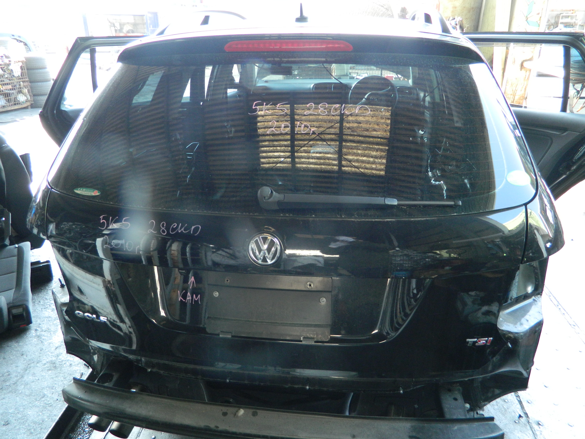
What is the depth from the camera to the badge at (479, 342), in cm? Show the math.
Opposite edges: (465, 340), (492, 338)
Physical size parallel to the image plane ≈ 6.8 cm
Size in the image = √((492 − 465)² + (340 − 338)²) = 27 px
Focal length ≈ 420 px
Depth = focal length × physical size ÷ size in the image = 420 × 6.8 ÷ 27 = 105.8 cm
